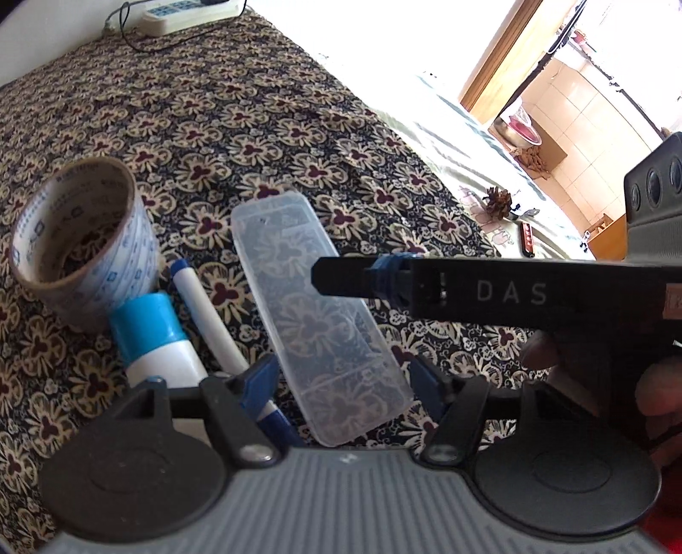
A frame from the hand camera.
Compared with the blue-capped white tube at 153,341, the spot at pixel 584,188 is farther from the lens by 68 inches.
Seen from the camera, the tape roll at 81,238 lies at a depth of 6 inches.
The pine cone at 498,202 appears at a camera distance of 17 inches.
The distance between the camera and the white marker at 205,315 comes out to 6 inches.
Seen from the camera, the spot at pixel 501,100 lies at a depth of 46 inches.
